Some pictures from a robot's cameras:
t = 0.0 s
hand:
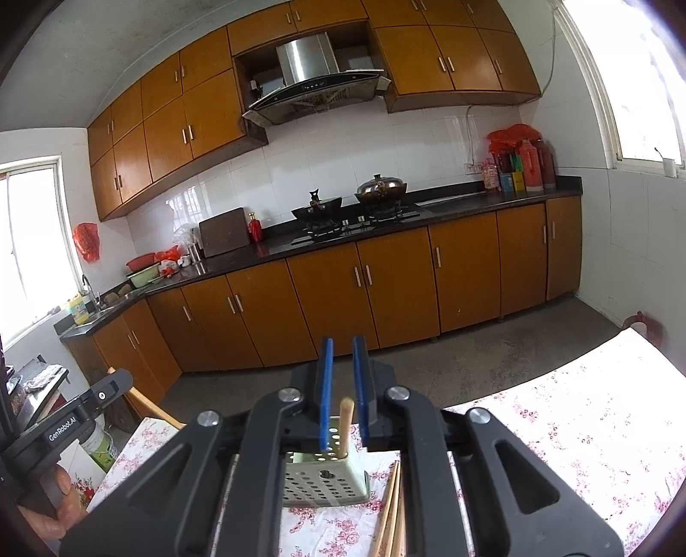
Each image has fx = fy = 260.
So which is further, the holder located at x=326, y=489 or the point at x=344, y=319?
point at x=344, y=319
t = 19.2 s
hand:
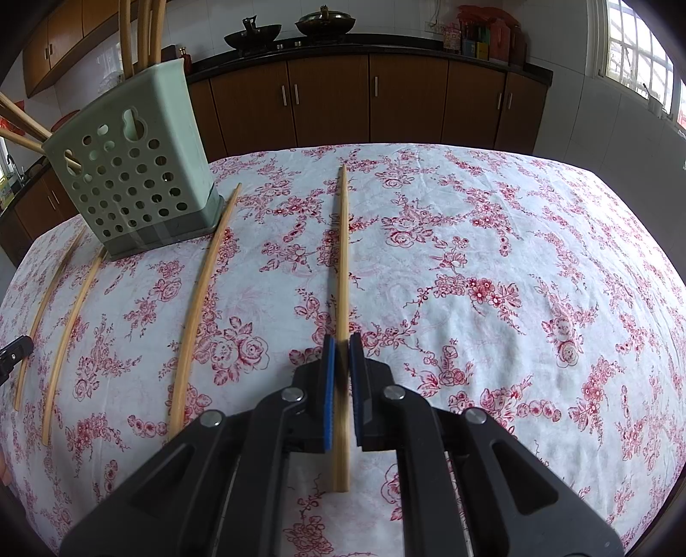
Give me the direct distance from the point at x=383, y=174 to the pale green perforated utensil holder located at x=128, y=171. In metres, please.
0.23
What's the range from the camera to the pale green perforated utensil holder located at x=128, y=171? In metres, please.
0.13
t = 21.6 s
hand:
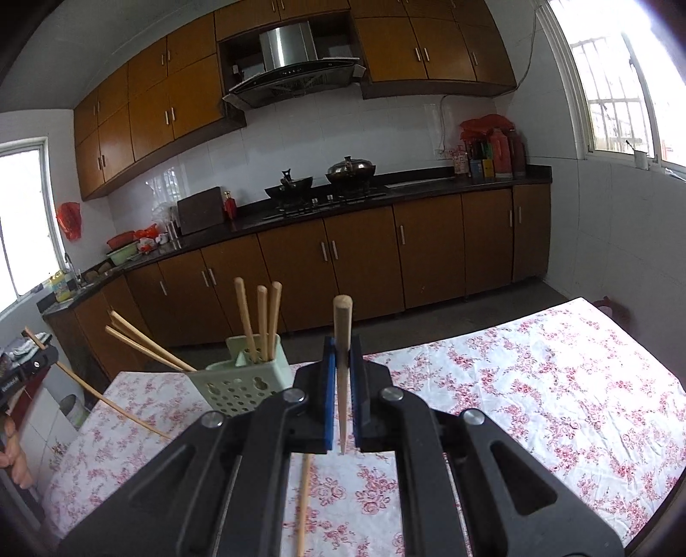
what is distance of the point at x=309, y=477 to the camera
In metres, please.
0.26
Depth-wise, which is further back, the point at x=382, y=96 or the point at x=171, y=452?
point at x=382, y=96
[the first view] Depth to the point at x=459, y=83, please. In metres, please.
1.14
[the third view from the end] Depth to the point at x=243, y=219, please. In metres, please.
1.80
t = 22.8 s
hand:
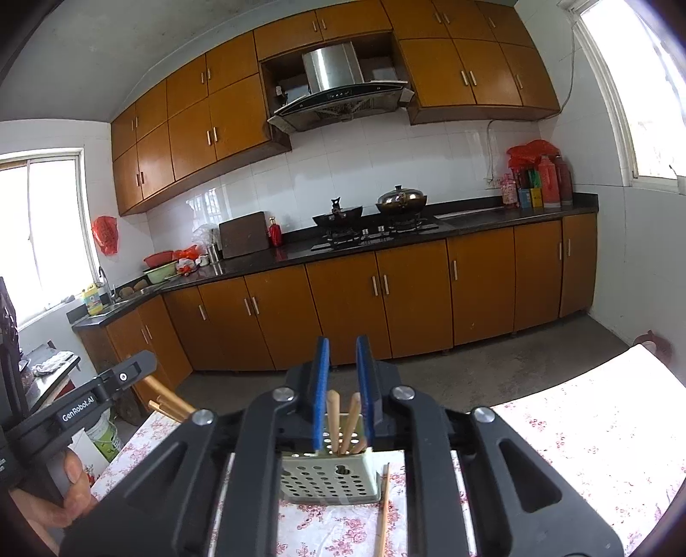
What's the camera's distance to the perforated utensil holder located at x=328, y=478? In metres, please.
0.24
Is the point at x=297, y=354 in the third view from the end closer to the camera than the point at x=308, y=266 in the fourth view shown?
Yes
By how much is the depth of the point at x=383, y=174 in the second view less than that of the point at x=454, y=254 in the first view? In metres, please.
1.06
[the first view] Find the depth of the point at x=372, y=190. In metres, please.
1.40
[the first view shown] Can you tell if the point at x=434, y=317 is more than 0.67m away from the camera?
Yes
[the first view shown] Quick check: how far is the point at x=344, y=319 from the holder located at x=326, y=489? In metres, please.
1.22
